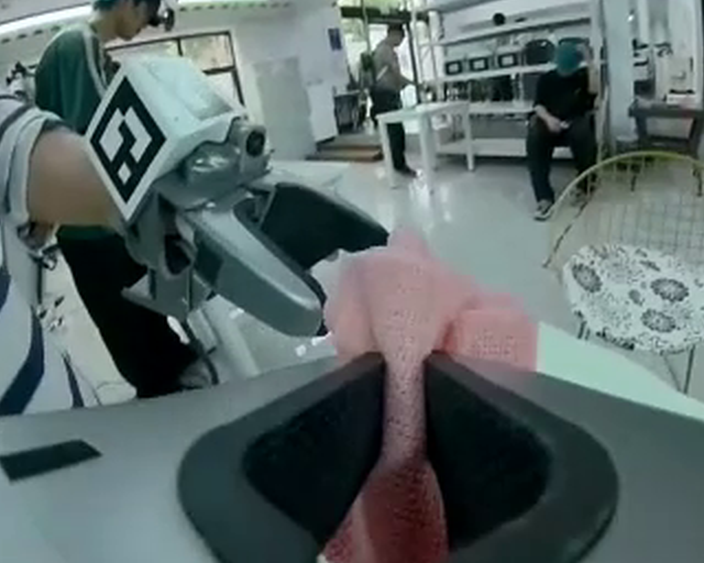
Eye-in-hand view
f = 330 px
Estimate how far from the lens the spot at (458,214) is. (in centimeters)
approximately 245.0 cm
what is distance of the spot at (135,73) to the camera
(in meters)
approximately 0.144 m
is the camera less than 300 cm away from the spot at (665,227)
yes
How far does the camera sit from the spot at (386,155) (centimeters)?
approximately 311.9 cm
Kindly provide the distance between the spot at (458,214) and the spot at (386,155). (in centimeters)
approximately 112.0 cm
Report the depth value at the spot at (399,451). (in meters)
approximately 0.114 m
